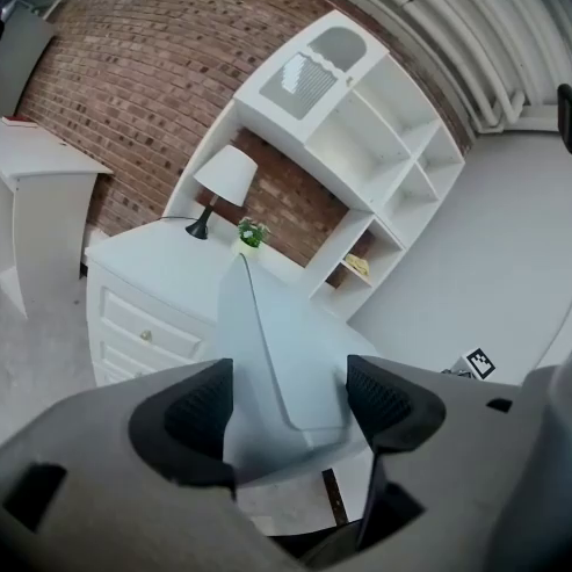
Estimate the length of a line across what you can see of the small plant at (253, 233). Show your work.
Actual size ≈ 11.8 cm
Edges: (239, 225), (264, 240)
Size in pixels = √((264 - 239)² + (240 - 225)²) = 29 px
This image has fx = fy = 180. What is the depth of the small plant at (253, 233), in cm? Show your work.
Depth = focal length × actual size / size in pixels = 180 × 11.8 / 29 = 73.2 cm
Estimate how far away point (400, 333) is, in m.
0.917
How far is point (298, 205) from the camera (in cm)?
91.4
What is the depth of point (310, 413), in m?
0.063
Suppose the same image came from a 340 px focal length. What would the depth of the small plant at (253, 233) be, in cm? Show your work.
Depth = focal length × actual size / size in pixels = 340 × 11.8 / 29 = 138.3 cm
